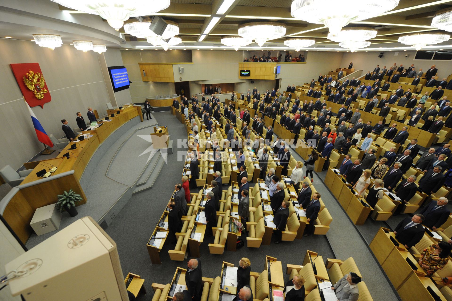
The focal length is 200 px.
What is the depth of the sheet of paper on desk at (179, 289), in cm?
351.4
